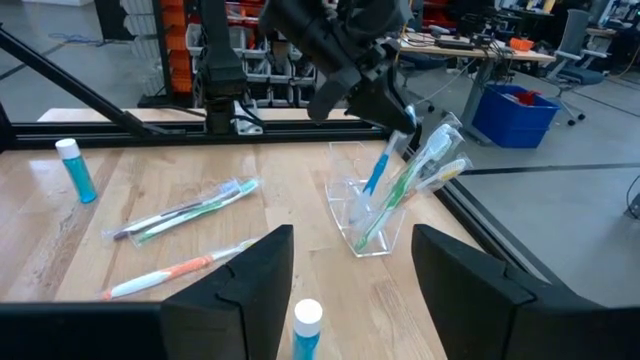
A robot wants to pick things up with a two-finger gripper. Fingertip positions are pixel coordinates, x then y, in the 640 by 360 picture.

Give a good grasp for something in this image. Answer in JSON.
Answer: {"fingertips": [[53, 167], [92, 159]]}

